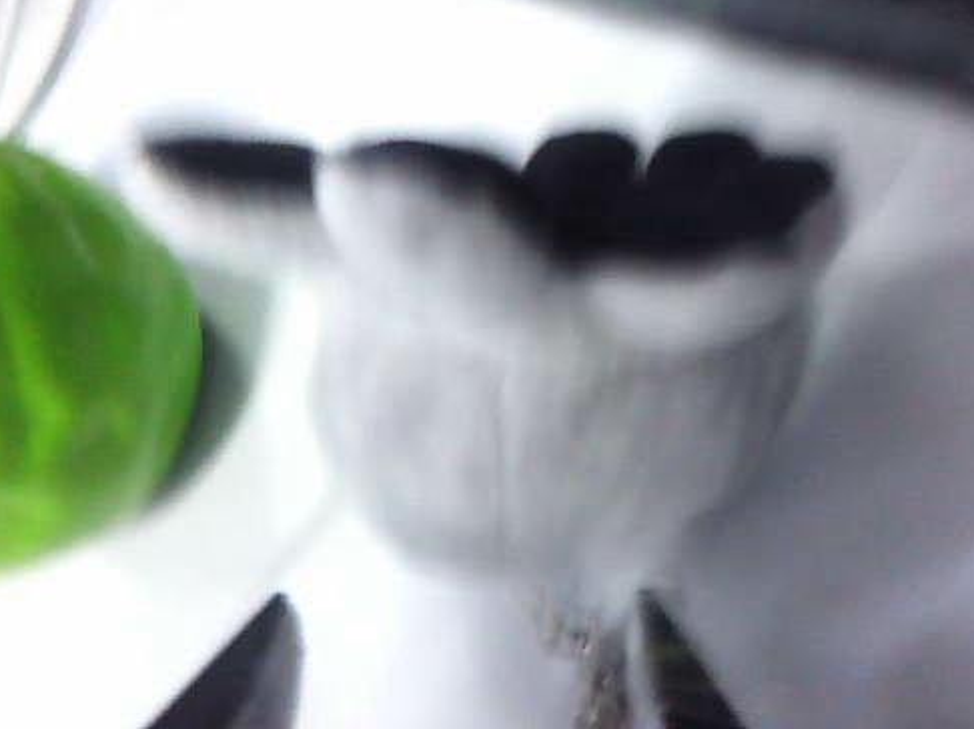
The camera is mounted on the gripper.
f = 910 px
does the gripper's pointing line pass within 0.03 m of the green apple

no

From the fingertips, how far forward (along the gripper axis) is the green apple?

0.050 m

